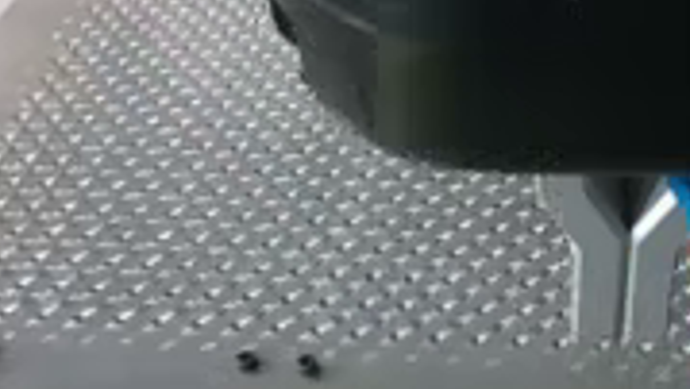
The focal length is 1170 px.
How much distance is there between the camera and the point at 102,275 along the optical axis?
2.075 ft

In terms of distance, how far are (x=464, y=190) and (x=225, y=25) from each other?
0.24 metres

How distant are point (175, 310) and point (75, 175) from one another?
5.33 inches

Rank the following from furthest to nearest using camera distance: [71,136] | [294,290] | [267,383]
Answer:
[71,136] → [294,290] → [267,383]

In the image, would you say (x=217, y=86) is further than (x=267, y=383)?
Yes

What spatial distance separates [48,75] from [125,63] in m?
0.05

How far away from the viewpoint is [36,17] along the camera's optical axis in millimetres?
839

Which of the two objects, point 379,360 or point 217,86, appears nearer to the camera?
point 379,360

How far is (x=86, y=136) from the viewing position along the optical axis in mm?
729

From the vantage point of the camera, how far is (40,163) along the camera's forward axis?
0.71m

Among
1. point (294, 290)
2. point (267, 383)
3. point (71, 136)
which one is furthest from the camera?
point (71, 136)

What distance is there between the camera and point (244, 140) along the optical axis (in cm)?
70.6

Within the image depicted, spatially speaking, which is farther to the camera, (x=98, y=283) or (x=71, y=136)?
(x=71, y=136)

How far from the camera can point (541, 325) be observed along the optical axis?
1.836ft

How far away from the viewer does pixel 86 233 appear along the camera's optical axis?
0.66m

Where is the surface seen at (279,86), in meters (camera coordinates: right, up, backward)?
(-0.039, 0.066, -0.744)

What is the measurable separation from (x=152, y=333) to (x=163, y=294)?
2.7 cm

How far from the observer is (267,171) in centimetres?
68.2

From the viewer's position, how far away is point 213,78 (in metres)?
0.76

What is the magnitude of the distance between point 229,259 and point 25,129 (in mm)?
186

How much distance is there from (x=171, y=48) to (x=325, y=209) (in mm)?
201

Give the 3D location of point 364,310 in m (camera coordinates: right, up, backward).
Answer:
(0.009, -0.058, -0.586)

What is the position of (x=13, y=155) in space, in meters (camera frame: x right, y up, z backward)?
(-0.189, 0.021, -0.724)
